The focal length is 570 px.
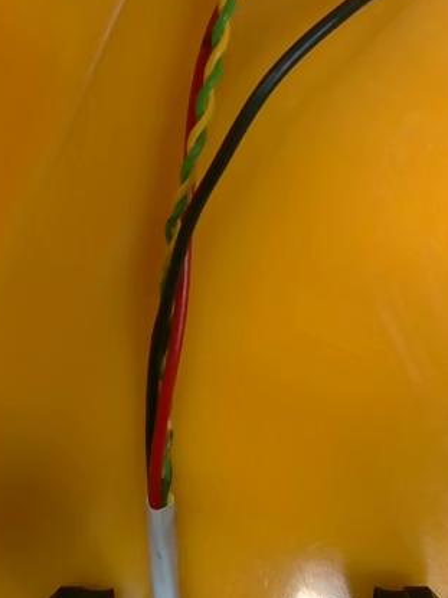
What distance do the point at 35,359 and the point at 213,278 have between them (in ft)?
0.102

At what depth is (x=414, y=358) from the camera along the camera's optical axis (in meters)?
0.088

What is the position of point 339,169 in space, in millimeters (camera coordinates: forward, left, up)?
(83, -17, 19)

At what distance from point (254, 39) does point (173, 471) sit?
0.067m

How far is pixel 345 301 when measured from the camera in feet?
0.284

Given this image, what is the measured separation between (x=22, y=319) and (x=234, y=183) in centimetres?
3.9

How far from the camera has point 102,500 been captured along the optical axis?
9.5 centimetres

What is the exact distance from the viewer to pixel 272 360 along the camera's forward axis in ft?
0.292

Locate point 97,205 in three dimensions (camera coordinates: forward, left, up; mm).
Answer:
(85, 19, 14)

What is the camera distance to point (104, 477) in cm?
9.4

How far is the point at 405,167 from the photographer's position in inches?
3.23

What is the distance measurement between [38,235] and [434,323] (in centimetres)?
6.2

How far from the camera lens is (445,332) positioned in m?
0.086

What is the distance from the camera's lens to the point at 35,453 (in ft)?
0.307

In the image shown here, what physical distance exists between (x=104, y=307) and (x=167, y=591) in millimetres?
48

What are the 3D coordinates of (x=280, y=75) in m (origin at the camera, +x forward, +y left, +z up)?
(0.079, -0.008, 0.030)

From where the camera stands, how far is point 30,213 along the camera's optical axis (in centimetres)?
8.6
